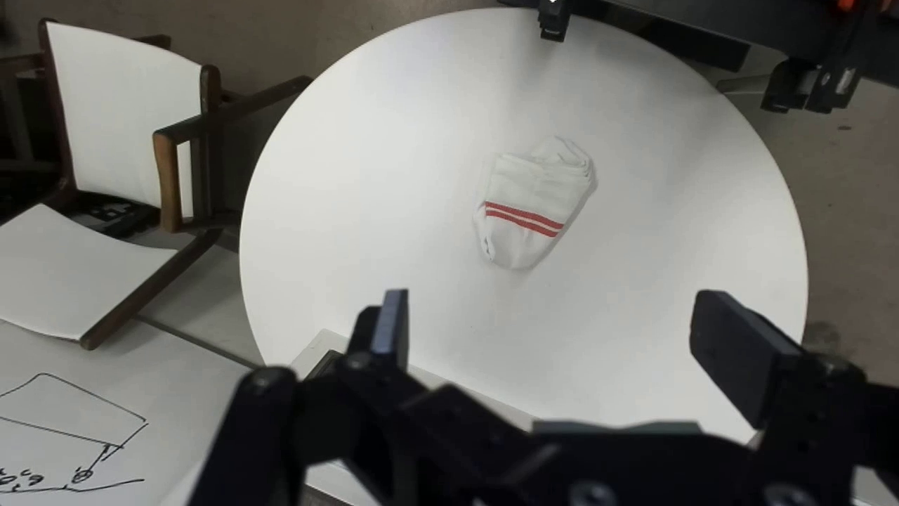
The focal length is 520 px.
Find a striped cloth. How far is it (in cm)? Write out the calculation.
Position in the image: (534, 190)
Opposite edges: (487, 258), (568, 140)
Apparent size = sqrt((568 - 487)^2 + (258 - 140)^2) = 143 px
Real size: about 22.3 cm
Distance = focal length * real size / apparent size = 520 * 22.3 / 143 = 81.1 cm
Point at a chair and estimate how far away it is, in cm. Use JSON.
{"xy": [127, 120], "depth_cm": 137.5}
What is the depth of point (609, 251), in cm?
81.1
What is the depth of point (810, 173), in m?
1.420
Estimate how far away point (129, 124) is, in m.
1.378
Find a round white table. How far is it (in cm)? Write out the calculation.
Position in the image: (393, 175)
Opposite edges: (260, 154), (808, 282)
Apparent size = sqrt((808 - 260)^2 + (282 - 154)^2) = 563 px
Real size: about 90.7 cm
Distance = focal length * real size / apparent size = 520 * 90.7 / 563 = 83.8 cm
